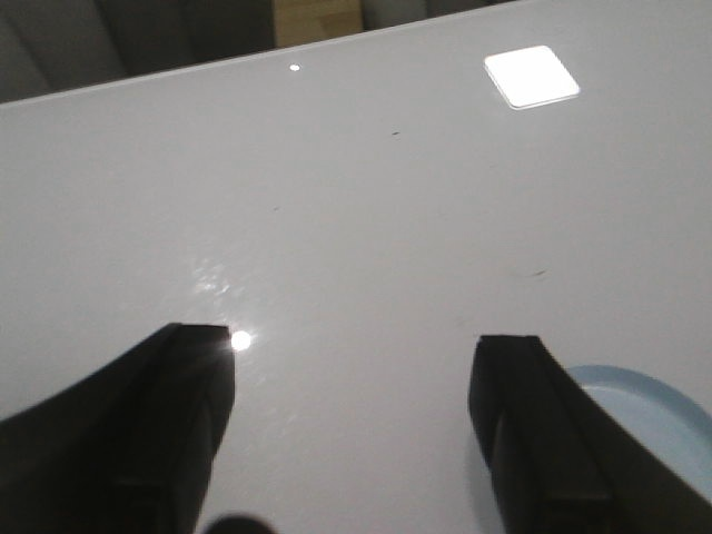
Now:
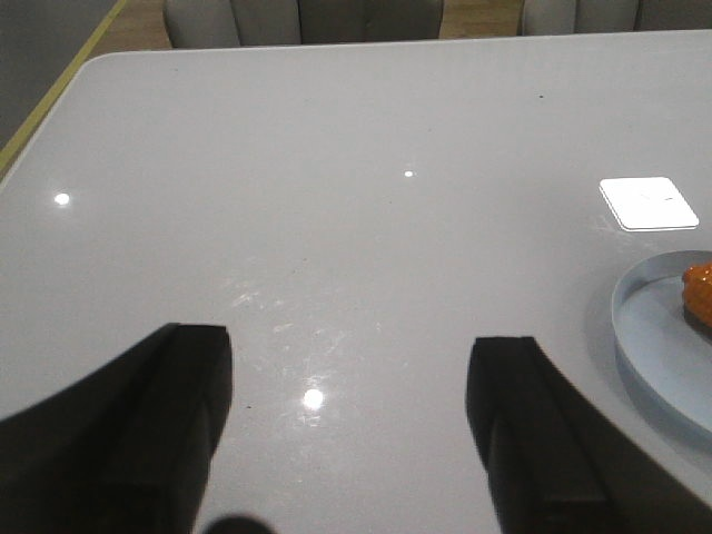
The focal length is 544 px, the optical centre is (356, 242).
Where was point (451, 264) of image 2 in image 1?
[322, 427]
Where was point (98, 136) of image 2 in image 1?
out of view
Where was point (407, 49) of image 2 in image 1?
[246, 79]
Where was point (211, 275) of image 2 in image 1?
hidden
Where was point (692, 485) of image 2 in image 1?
out of view
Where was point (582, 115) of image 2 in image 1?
[447, 163]
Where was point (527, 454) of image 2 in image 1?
on the gripper
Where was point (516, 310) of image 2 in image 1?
[397, 485]
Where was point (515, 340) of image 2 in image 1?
on the gripper
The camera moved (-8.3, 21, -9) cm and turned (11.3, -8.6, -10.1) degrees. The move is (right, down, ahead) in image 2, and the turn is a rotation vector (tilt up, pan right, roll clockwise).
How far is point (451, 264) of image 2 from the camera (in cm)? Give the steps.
Match in image 1: (322, 427)
Lens distortion: small
Corrected for the turn = (322, 427) rotated by (-11.3, 8.6, 10.1) degrees = (359, 553)
Shift in y = 553 - 264 = 289 px
Pixels from centre = 553 - 242 = 311 px
Depth = (focal length * move down - pixels from centre * move ahead) / shift = (544 * 21 - 311 * (-9)) / 289 = (11424 - (-2799)) / 289 = 14223 / 289 = 49.2 cm
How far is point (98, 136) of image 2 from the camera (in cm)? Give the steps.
Match in image 1: out of view, so can't triangulate
Estimated depth ≈ 67.6 cm
